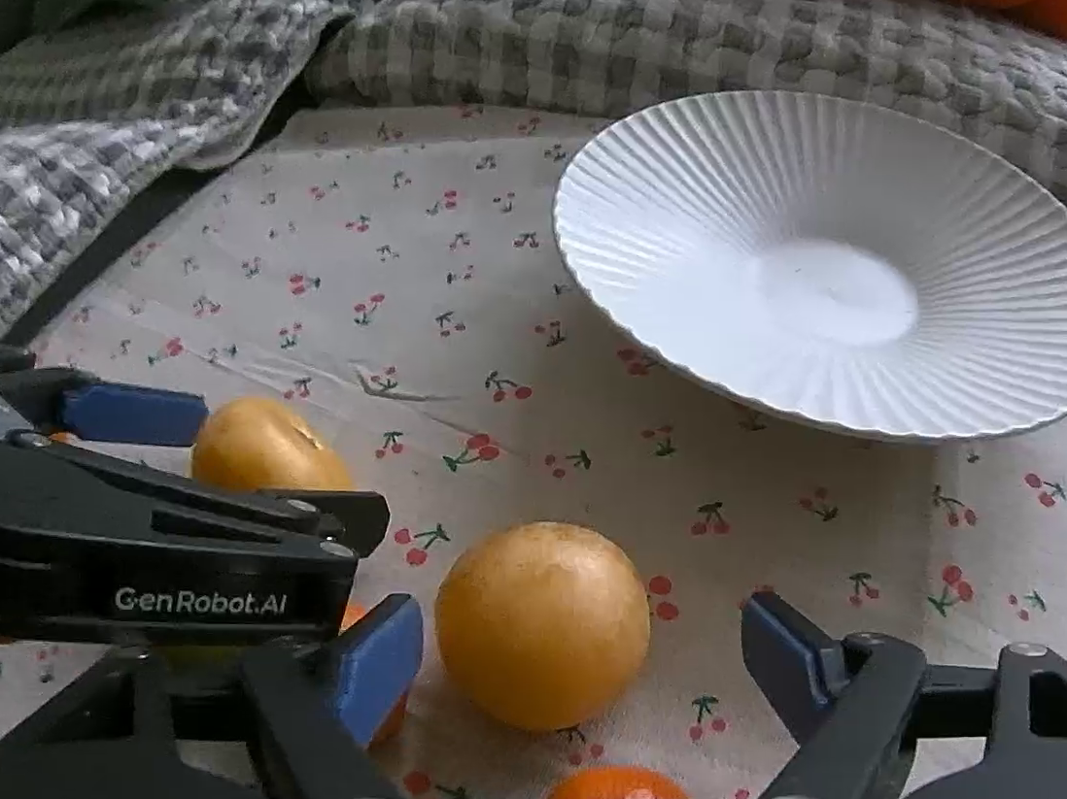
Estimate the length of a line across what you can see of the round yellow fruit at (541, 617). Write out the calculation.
Actual span ≈ 4.8 cm
Edge pixels: (528, 523), (557, 731)
Span in pixels = √((557 - 528)² + (731 - 523)²) = 210 px
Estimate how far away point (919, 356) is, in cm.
23.0
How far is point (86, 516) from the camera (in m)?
0.097
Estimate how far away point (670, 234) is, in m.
0.265
